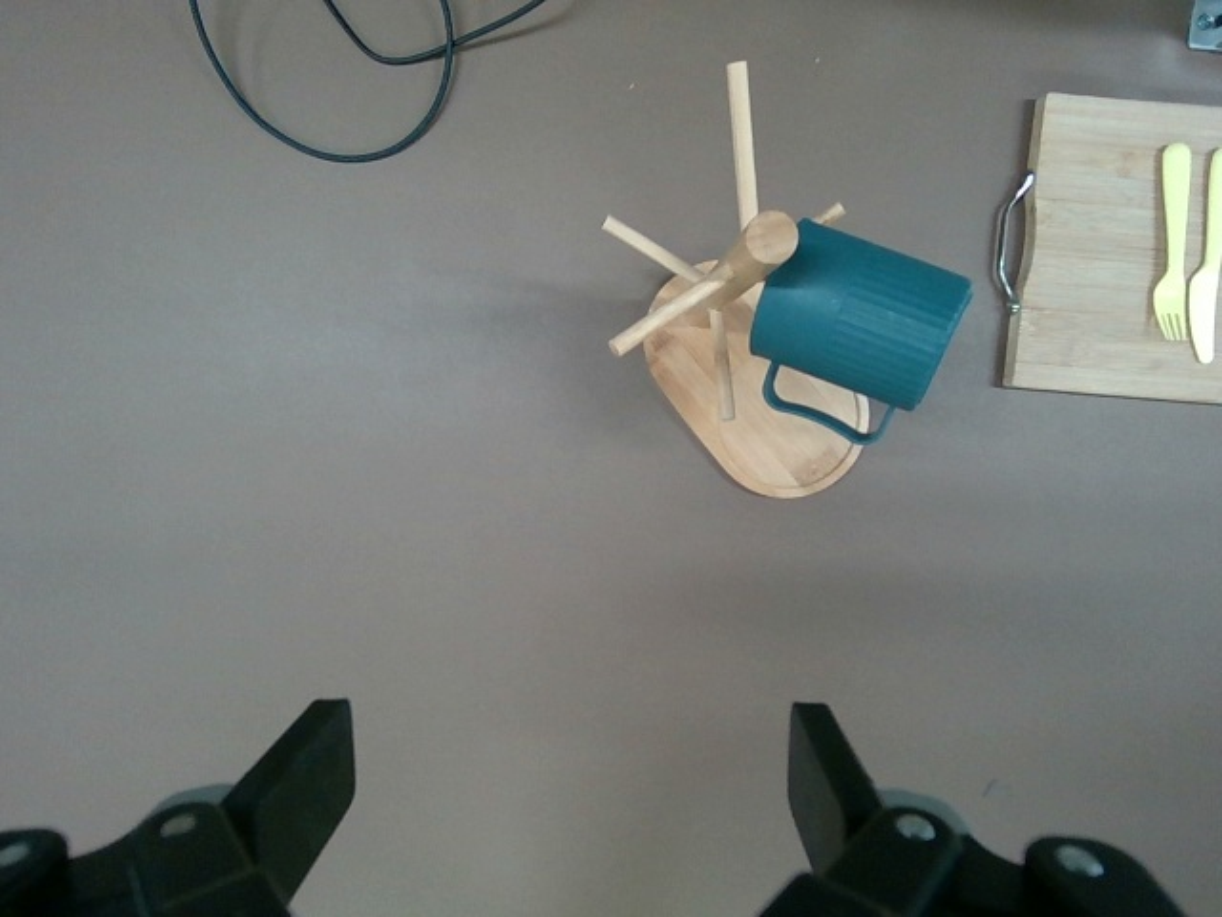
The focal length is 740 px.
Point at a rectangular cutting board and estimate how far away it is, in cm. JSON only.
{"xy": [1083, 333], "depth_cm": 61.4}
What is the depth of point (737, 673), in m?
0.651
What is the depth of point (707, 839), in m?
0.663
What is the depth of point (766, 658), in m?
0.650
